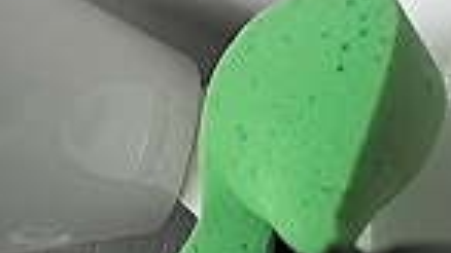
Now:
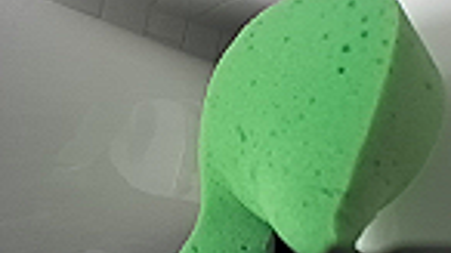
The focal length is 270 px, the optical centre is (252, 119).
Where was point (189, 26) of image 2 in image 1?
[162, 18]
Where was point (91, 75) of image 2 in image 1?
[64, 46]
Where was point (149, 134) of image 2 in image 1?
[118, 111]
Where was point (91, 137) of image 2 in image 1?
[57, 107]
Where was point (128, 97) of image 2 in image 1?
[100, 72]
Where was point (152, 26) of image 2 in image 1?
[125, 13]
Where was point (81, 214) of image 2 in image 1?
[38, 185]
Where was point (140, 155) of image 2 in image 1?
[107, 132]
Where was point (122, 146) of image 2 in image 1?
[89, 120]
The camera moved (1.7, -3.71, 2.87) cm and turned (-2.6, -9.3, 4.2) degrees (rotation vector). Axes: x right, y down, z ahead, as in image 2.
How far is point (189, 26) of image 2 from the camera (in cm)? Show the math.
Match in image 1: (162, 18)
Lens distortion: small
Without the rotation = (162, 18) rotated by (2.6, 9.3, -4.2) degrees = (200, 14)
Parallax in y = 14 − 26 = -12 px
Pixels from centre = 14 − 119 = -105 px
Depth = (focal length × move down − pixels from centre × move ahead) ÷ parallax = (270 × (-3.71) − (-105) × 2.87) ÷ (-12) = (-1001.7 − (-301.35)) ÷ (-12) = -700.35 ÷ (-12) = 58.4 cm
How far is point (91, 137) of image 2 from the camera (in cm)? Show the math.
Match in image 1: (57, 107)
Lens distortion: small
Without the rotation = (57, 107) rotated by (2.6, 9.3, -4.2) degrees = (116, 108)
Parallax in y = 108 − 137 = -29 px
Pixels from centre = 108 − 119 = -11 px
Depth = (focal length × move down − pixels from centre × move ahead) ÷ parallax = (270 × (-3.71) − (-11) × 2.87) ÷ (-29) = (-1001.7 − (-31.57)) ÷ (-29) = -970.13 ÷ (-29) = 33.5 cm
